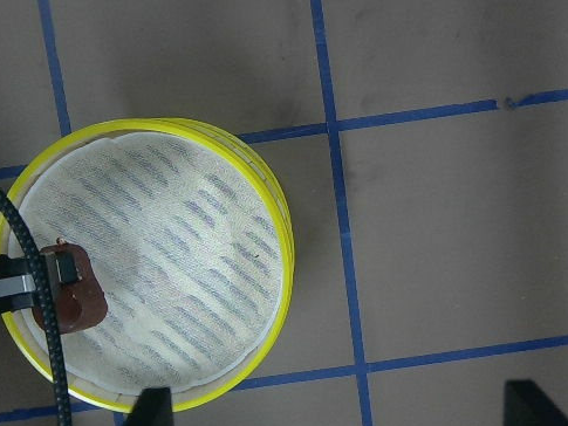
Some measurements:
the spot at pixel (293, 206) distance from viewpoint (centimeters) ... 51.1
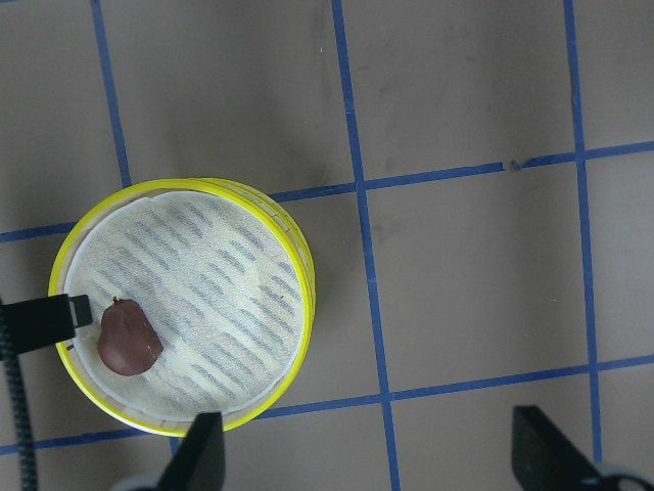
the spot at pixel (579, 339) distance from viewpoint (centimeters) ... 53.0
